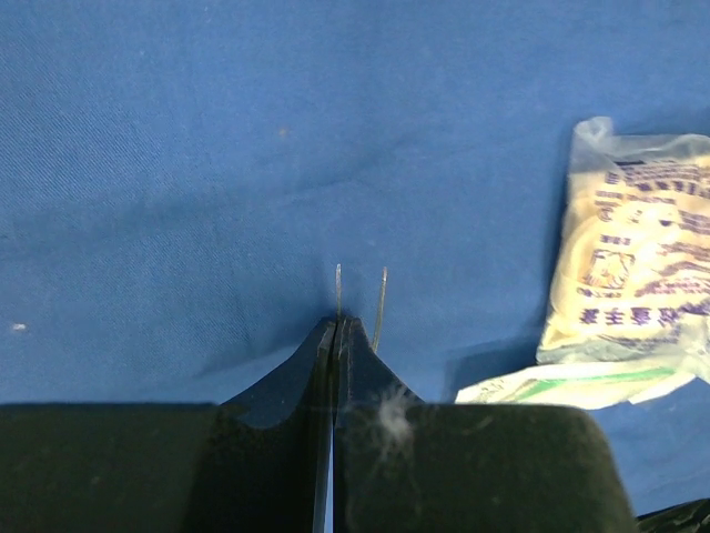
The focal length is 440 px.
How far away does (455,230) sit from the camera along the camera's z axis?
0.531 feet

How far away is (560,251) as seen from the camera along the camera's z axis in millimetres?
168

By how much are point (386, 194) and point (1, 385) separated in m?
0.14

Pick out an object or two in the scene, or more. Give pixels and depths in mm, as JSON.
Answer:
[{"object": "blue cloth", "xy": [166, 167], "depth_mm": 124}]

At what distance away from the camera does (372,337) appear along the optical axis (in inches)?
6.85

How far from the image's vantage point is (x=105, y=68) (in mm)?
109

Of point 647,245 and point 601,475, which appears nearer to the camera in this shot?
point 601,475

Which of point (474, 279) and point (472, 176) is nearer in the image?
point (472, 176)

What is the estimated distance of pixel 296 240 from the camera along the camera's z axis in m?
0.15

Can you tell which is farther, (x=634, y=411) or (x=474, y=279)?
(x=634, y=411)

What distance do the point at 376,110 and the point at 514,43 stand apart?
4.9 centimetres

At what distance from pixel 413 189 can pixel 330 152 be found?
3.2 cm

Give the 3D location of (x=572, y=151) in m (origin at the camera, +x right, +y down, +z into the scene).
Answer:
(0.078, -0.044, 0.158)

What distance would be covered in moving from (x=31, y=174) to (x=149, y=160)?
0.03 meters

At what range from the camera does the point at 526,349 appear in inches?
7.87

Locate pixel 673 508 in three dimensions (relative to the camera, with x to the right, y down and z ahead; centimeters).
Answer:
(25.6, 19.1, 35.0)

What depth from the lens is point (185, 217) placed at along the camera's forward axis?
0.432ft

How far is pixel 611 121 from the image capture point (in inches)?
6.27
